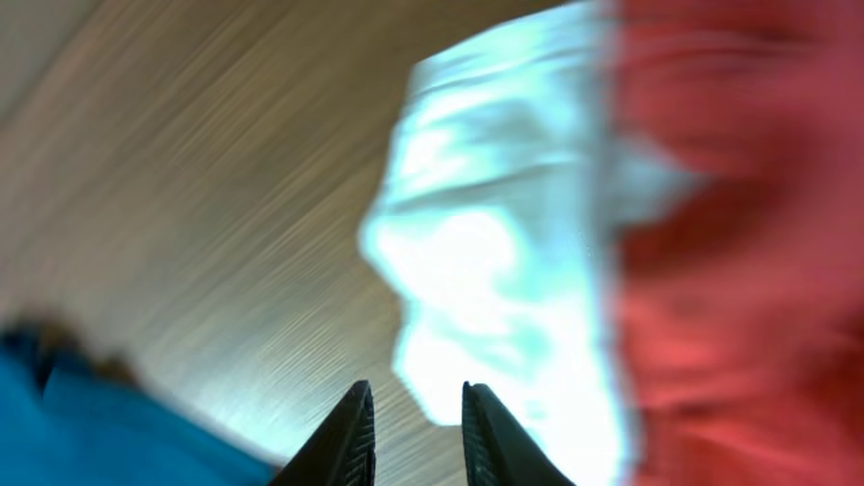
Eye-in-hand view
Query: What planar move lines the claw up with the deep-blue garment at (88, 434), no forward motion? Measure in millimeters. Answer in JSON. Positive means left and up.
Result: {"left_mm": 242, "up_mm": -181}
